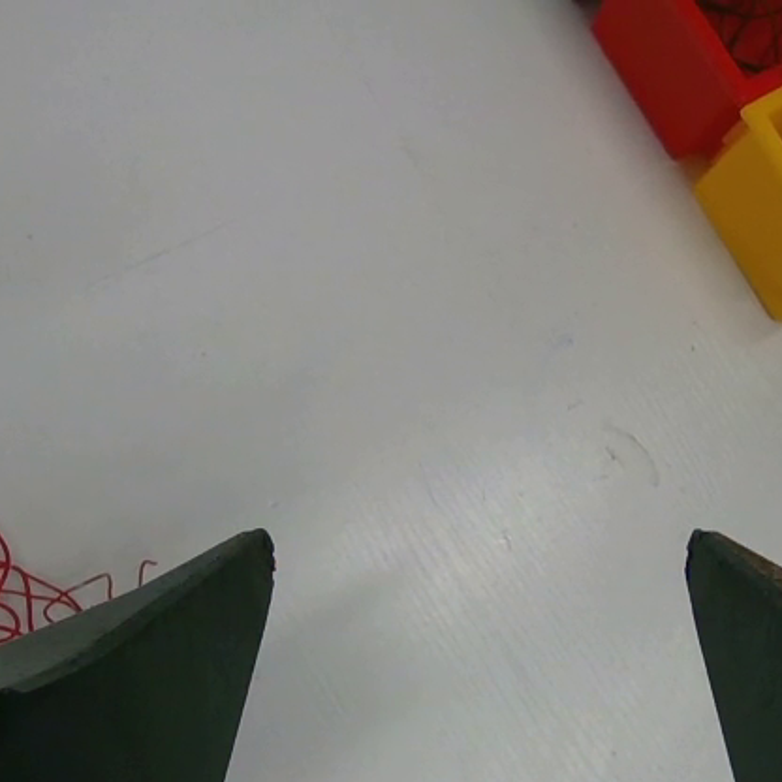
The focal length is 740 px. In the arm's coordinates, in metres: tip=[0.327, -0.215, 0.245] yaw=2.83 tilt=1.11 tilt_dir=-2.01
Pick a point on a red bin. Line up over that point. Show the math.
Red bin: at (666, 47)
Where the gripper would land: (369, 589)
Offset right in the picture ≈ 0.148 m
Offset up in the picture ≈ 0.297 m
Picture right, in the arm's axes = (cos(yaw), sin(yaw)) = (cos(2.83), sin(2.83)) = (-0.952, 0.307)
Picture up, in the arm's axes = (-sin(yaw), cos(yaw)) = (-0.307, -0.952)
Move = offset right · picture right + offset up · picture up = 0.148 · (-0.952, 0.307) + 0.297 · (-0.307, -0.952) = (-0.232, -0.237) m
Target = tip + move = (0.327, -0.215) + (-0.232, -0.237) = (0.095, -0.452) m
Length of the move = √((-0.232)² + (-0.237)²) = 0.332 m
Lined up to begin with (within 0.02 m)? 0.332 ≥ 0.02, so no
